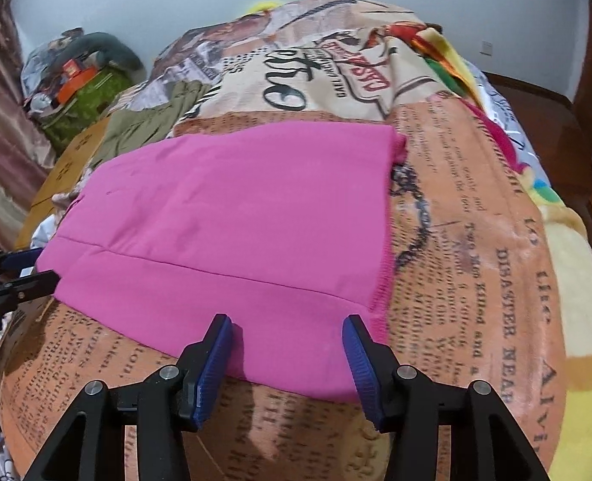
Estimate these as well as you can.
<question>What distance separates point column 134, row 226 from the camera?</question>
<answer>6.3 inches.</answer>
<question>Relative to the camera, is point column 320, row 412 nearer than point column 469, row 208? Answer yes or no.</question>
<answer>Yes.</answer>
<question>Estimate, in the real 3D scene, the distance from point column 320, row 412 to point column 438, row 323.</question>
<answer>3.8 inches.</answer>
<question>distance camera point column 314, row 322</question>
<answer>4.7 inches.</answer>
